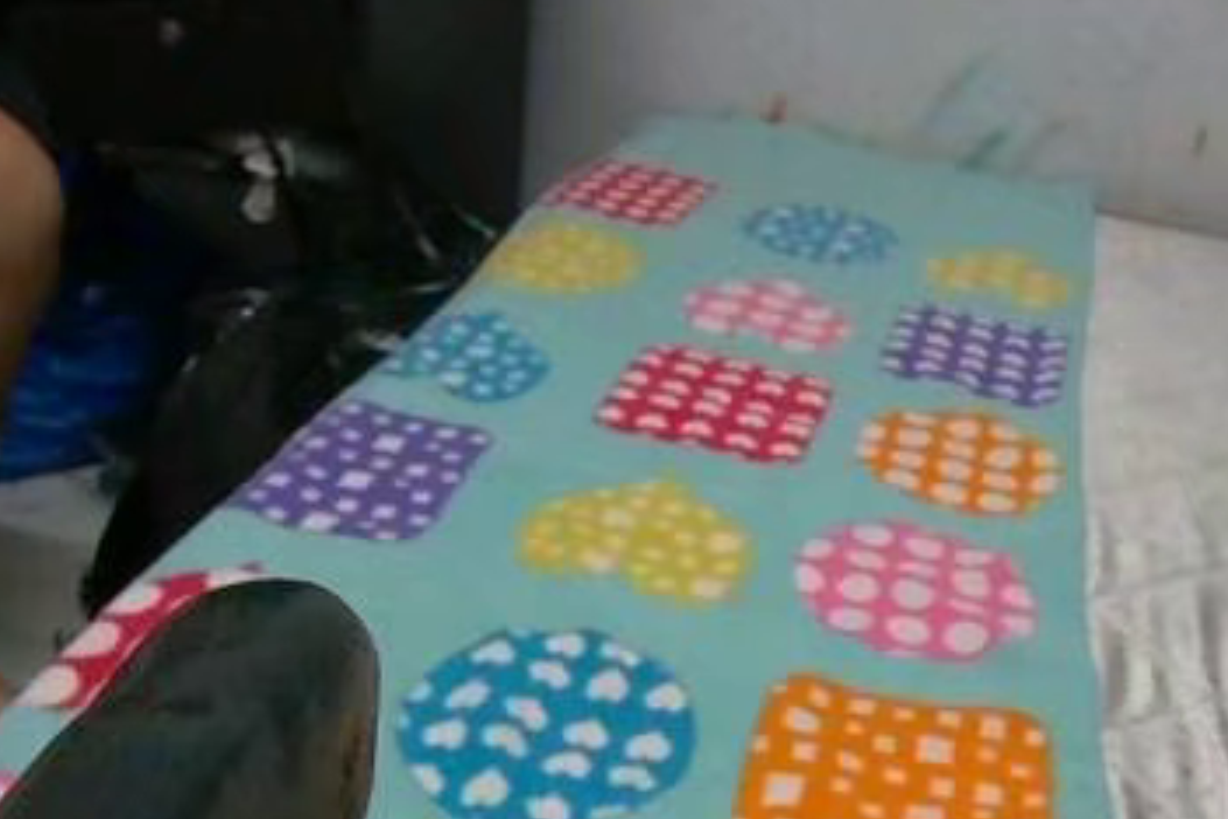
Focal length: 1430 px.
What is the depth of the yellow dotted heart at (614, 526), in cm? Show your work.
Actual size ≈ 11.8 cm
Endpoints: (539, 509), (747, 558)
Size in the image = √((747 - 539)² + (558 - 509)²) = 214 px
Distance = focal length · actual size / size in the image = 1430 · 11.8 / 214 = 78.9 cm
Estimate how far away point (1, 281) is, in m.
0.949
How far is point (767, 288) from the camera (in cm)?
108.3
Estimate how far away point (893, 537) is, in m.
0.811
